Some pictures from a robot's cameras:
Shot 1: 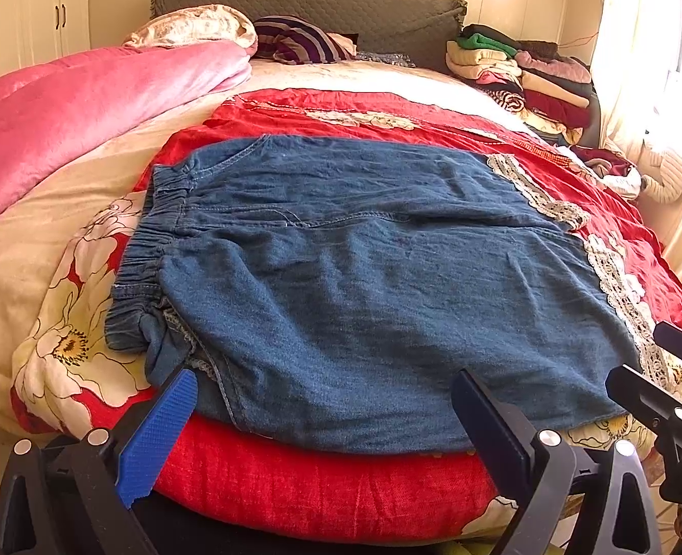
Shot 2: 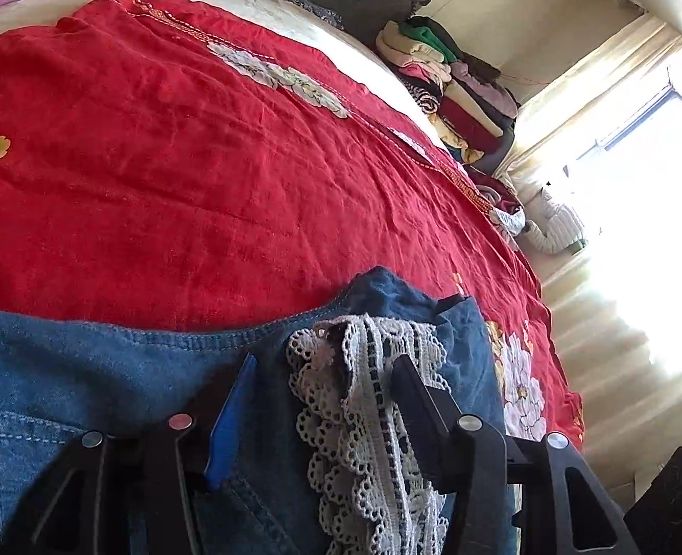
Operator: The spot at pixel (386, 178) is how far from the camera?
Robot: Roughly 32.4 cm.
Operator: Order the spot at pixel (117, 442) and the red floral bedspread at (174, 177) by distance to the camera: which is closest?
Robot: Looks like the spot at pixel (117, 442).
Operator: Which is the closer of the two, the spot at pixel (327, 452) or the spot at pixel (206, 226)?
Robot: The spot at pixel (327, 452).
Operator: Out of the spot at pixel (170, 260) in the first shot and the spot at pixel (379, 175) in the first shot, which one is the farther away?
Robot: The spot at pixel (379, 175) in the first shot is the farther one.
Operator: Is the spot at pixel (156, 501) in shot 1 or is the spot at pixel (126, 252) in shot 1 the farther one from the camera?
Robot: The spot at pixel (126, 252) in shot 1 is more distant.
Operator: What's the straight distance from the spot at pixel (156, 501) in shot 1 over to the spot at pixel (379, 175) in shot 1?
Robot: The distance is about 34.8 cm.
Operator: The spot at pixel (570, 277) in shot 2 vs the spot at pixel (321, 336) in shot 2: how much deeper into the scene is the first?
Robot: About 123.7 cm further away.
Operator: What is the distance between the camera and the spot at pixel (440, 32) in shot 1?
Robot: 153.6 cm.
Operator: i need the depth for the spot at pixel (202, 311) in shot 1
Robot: 15.9 cm, roughly.
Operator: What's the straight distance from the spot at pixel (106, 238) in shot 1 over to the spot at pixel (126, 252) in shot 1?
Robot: About 5.8 cm.
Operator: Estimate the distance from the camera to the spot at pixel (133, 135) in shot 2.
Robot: The camera is 13.0 cm from the spot at pixel (133, 135) in shot 2.
